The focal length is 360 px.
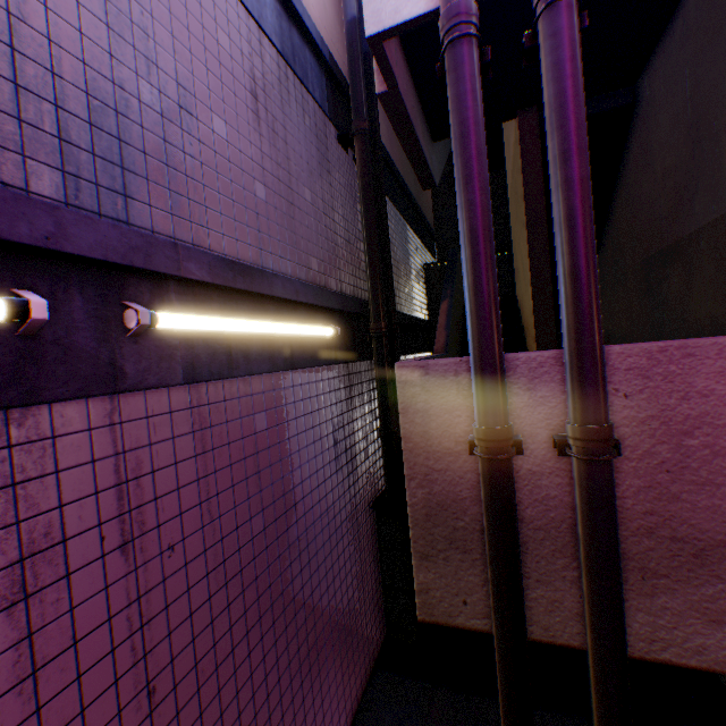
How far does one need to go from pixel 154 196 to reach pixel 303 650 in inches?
136

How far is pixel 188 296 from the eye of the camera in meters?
2.11

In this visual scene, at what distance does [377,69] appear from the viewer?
3.43m

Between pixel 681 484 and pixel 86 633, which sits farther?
pixel 681 484

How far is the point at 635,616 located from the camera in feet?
7.86

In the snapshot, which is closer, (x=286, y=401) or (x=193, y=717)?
(x=193, y=717)

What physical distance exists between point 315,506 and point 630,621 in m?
2.42

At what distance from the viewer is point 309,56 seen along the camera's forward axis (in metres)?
3.91

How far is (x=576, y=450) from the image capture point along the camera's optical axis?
83.0 inches

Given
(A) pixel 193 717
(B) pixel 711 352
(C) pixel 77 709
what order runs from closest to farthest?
(C) pixel 77 709
(A) pixel 193 717
(B) pixel 711 352

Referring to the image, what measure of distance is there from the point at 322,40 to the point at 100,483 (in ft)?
16.2

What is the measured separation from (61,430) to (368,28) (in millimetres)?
3398

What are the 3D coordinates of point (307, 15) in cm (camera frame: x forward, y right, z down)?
(379, -57, -363)

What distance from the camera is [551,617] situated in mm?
2572

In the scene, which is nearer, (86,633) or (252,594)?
(86,633)

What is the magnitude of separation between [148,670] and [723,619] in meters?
3.28

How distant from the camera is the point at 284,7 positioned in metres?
3.47

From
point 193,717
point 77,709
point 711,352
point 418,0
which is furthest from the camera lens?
point 418,0

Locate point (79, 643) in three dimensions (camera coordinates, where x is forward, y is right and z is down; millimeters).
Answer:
(1470, -1146, 1137)

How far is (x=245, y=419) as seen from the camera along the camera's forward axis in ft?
8.27

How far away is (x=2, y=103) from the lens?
1.37 m

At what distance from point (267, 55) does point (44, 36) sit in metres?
2.15

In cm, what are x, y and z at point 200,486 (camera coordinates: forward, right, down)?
(210, -94, 71)
